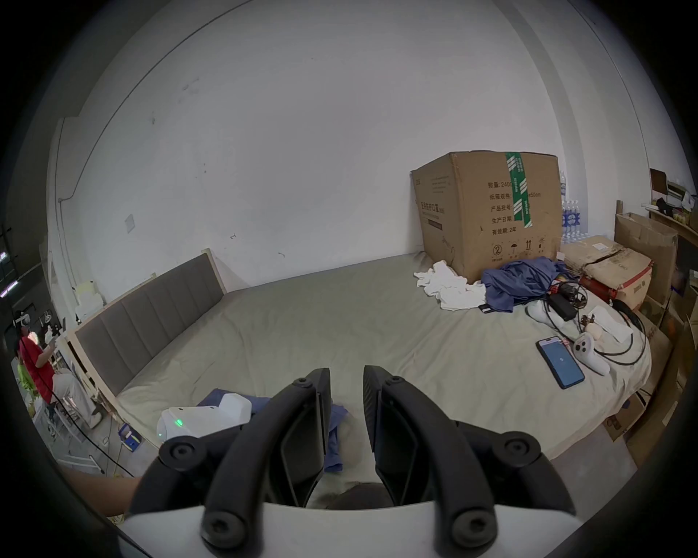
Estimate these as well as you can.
What is the range offset of the surface at (273, 184) behind the surface at (168, 315) (centimeters)? Answer in a sentence.
Answer: Measured from the camera, the surface at (273, 184) sits behind the surface at (168, 315) by 28.5 cm.
Estimate the distance between the camera and the surface at (221, 290). (in centimeters) Answer in a sentence.
Answer: The range from the camera to the surface at (221, 290) is 140.9 cm.
The surface at (479, 359) closer than 70 cm to the lens? Answer yes or no.
Answer: Yes
Checking: how far is the surface at (271, 309) from my camera right now (centimeters)? Answer in a sentence.
Answer: The range from the camera to the surface at (271, 309) is 95.5 cm.
Estimate, in the real 3D scene, the distance from the surface at (273, 184) to the surface at (221, 290). (in centimeters) Answer in a sentence.
Answer: A straight line from the surface at (273, 184) to the surface at (221, 290) would be 88.7 cm long.
What distance is there between the surface at (479, 359) and the surface at (271, 309) (centimeters)? Answer in a sentence.
Answer: The 3D distance between the surface at (479, 359) and the surface at (271, 309) comes to 88.2 cm.
need distance the surface at (197, 293) to the surface at (353, 270)
(in centimeters) Answer in a sentence.
Answer: The actual distance between the surface at (197, 293) and the surface at (353, 270) is close to 105.7 cm.
